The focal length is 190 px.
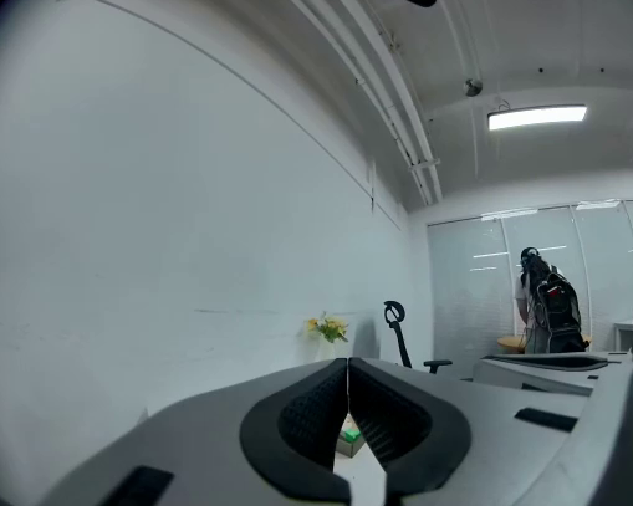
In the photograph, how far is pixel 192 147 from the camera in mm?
568

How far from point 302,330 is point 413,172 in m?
2.131

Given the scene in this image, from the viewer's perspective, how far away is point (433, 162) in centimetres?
170.9

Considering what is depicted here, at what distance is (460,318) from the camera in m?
1.892

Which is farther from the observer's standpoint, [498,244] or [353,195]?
[498,244]

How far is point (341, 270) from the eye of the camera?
1.141 metres

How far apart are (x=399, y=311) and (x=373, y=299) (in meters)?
0.325

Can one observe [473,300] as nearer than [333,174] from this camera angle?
No

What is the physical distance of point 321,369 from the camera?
0.090 meters

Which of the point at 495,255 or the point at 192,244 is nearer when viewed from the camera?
the point at 192,244

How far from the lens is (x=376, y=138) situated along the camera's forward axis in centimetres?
210.4

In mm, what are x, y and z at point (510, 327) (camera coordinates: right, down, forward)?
(2328, 880, 1435)

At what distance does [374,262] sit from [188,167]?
4.564 ft

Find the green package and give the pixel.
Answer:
(350, 438)

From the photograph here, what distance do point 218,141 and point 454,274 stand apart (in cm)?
275.7

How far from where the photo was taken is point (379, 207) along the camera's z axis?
1827mm

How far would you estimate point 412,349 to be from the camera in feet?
7.075

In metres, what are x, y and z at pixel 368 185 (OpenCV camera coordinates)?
(0.470, -0.633, 1.657)
